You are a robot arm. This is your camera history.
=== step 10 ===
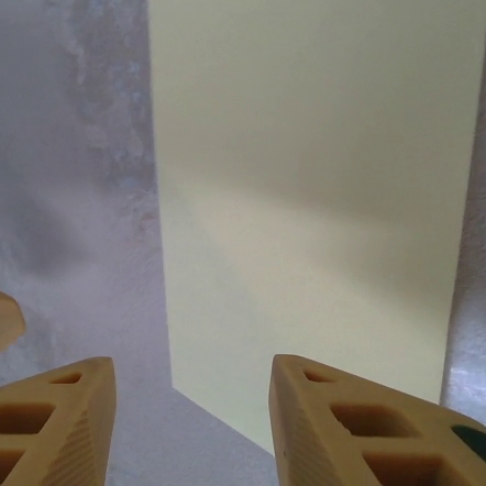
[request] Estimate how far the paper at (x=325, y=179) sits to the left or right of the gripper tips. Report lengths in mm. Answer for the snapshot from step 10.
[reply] Right by 36 millimetres
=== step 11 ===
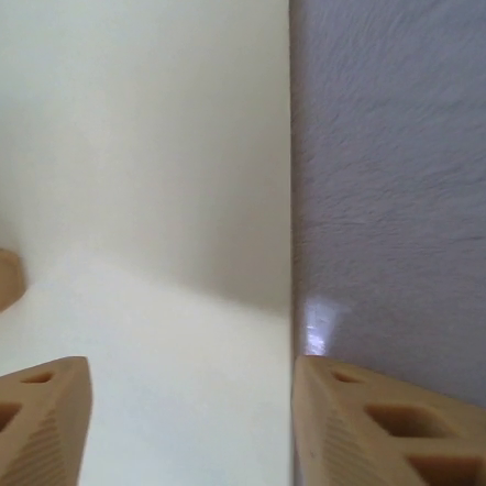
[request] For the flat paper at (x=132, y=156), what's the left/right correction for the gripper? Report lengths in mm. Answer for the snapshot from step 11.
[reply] Left by 17 millimetres
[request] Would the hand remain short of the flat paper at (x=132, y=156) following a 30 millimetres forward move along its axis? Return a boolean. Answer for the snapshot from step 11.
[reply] True
